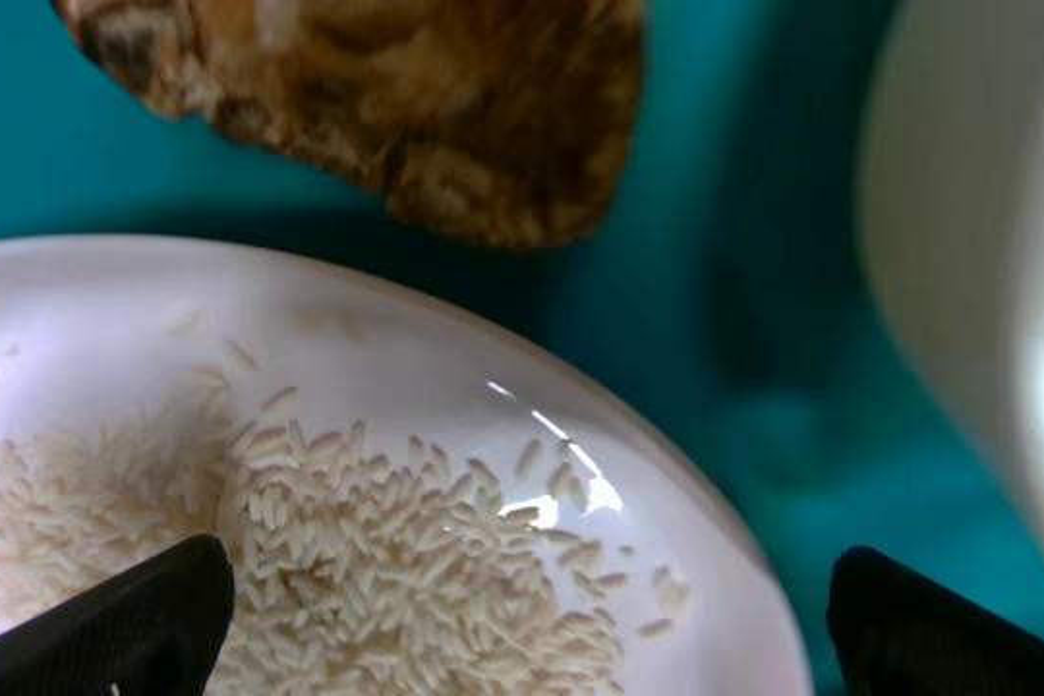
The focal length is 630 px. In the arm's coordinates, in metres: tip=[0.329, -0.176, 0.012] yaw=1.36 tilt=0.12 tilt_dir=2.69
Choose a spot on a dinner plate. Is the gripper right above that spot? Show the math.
Dinner plate: pixel (78, 327)
Spot straight below the gripper: (526, 533)
Offset right in the picture: about -0.067 m
Offset up in the picture: about 0.036 m
Picture right, in the arm's axes = (cos(yaw), sin(yaw)) = (cos(1.36), sin(1.36)) = (0.209, 0.978)
Picture up, in the arm's axes = (-sin(yaw), cos(yaw)) = (-0.978, 0.209)
Move = offset right * picture right + offset up * picture up = -0.067 * (0.209, 0.978) + 0.036 * (-0.978, 0.209) = (-0.049, -0.058) m
Target = tip + move = (0.329, -0.176) + (-0.049, -0.058) = (0.280, -0.234) m
Distance to move = sqrt((-0.049)^2 + (-0.058)^2) = 0.076 m
Lined up (within 0.02 m)? 0.076 >= 0.02, so no
